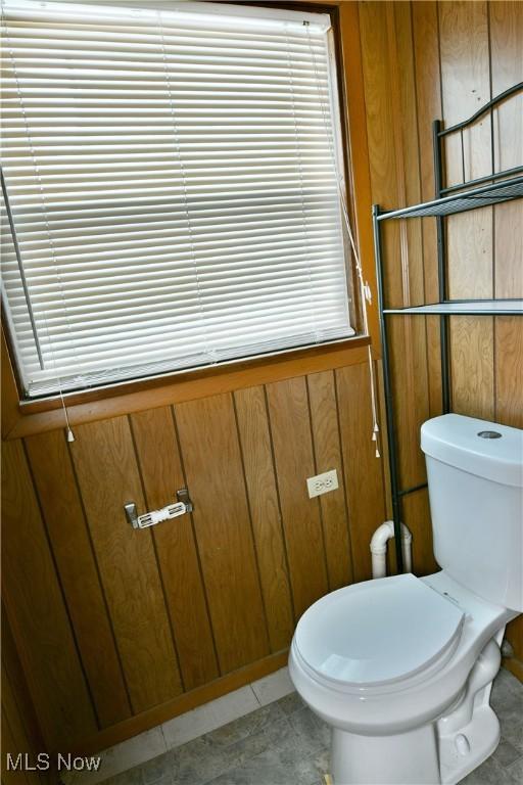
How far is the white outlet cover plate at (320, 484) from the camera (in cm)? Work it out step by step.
Edge pixels: (307, 490), (338, 478)
Real size ≈ 11.0 cm
Size in pixels = √((338 − 307)² + (490 − 478)²) = 33 px
Focal length ≈ 460 px
Depth = focal length × real size ÷ size in pixels = 460 × 11.0 ÷ 33 = 153.3 cm
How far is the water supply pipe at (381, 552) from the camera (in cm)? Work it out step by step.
Edge pixels: (385, 522), (385, 577)
Real size ≈ 18.8 cm
Size in pixels = 577 − 522 = 55 px
Depth = focal length × real size ÷ size in pixels = 460 × 18.8 ÷ 55 = 157.2 cm
